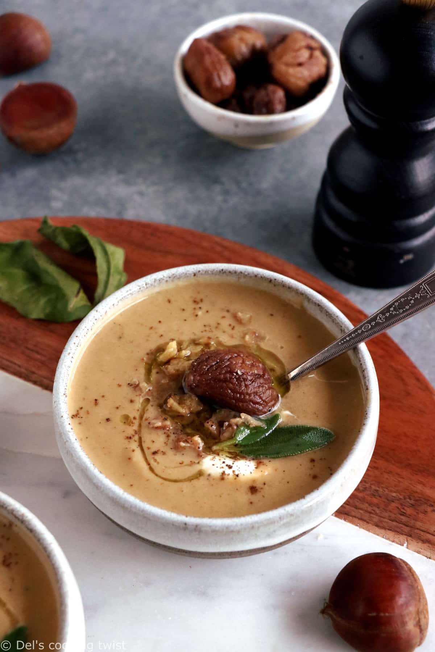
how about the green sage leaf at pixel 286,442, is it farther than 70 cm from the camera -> No
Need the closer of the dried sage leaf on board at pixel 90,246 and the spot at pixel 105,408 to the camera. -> That's the spot at pixel 105,408.
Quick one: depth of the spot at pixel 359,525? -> I'd estimate 47.3 cm.
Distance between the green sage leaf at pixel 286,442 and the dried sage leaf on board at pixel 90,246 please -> Close to 16.8 cm.
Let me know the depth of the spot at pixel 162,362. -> That's 48.2 cm.
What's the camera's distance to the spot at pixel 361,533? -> Around 47.0 cm.
